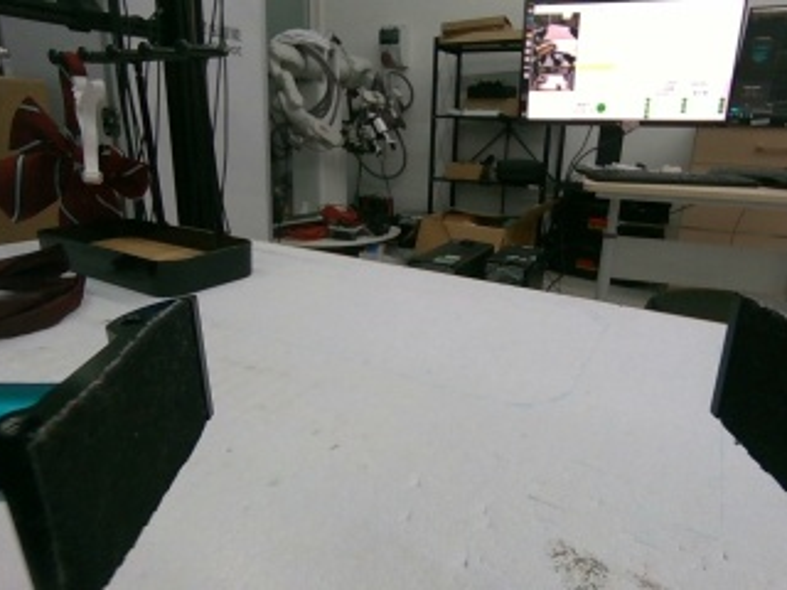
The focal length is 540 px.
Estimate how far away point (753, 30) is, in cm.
151.5
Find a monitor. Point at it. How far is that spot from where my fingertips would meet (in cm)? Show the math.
Where the fingertips would meet: at (445, 325), depth ≈ 11.2 cm
Monitor: at (625, 60), depth ≈ 156.8 cm
Ahead = object depth - fingertip depth = 156.8 - 11.2 = 145.6 cm
Right of the fingertips ≈ 64.8 cm
Down from the fingertips ≈ -69.5 cm
Total distance = √(ahead² + right² + down²) = √(145.6² + 64.8² + (-69.5)²) = 173.9 cm
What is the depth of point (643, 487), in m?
0.211
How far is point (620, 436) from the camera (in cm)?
24.6
